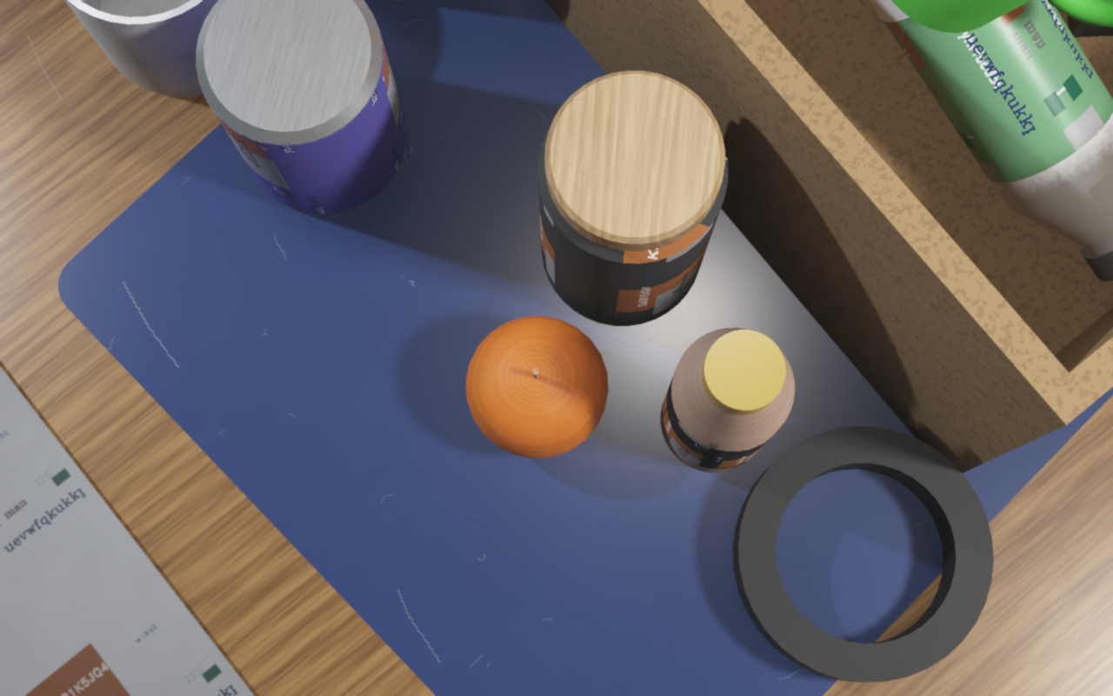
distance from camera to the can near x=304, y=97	25 inches
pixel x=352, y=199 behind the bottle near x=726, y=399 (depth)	5 inches
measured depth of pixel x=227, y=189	30 inches
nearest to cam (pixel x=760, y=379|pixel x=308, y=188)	pixel x=760, y=379
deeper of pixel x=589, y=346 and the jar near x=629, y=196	pixel x=589, y=346
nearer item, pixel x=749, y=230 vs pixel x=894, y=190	pixel x=894, y=190
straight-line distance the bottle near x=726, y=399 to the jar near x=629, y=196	3 inches
